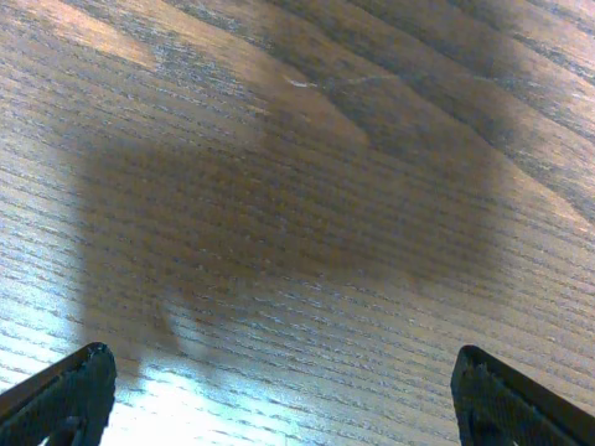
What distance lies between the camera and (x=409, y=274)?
119 millimetres

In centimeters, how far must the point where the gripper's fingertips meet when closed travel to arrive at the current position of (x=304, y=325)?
2.3

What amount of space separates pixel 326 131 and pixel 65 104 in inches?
2.72

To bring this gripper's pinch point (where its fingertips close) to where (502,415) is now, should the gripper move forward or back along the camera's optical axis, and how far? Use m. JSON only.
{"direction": "back", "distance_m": 0.018}

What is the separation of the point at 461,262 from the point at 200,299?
77 mm

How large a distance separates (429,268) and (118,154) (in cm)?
9.3

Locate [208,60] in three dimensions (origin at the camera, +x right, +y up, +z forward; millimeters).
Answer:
(-23, 43, 105)

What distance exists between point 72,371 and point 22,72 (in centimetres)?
7.5

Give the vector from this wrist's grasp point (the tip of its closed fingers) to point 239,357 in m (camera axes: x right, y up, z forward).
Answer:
(-0.011, -0.005, 0.020)

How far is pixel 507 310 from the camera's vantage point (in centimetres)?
12.5

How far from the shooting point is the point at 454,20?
0.371 feet

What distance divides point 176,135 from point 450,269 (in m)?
0.087

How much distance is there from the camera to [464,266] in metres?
0.121

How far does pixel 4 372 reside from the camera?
0.106m

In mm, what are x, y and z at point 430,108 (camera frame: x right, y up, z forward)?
(37, 32, 115)

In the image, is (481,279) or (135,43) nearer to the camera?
(135,43)

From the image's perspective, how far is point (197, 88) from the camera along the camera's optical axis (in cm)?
10.5

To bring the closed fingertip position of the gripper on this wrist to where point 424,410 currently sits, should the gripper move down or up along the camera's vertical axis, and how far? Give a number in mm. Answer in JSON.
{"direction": "down", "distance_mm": 24}

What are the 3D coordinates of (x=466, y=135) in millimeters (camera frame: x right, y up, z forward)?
(48, 25, 117)

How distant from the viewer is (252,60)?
10.6 centimetres

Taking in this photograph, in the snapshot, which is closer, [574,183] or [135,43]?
[135,43]

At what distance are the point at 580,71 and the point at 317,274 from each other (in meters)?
0.096

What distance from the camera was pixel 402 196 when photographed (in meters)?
0.116

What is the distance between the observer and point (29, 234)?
0.338 ft
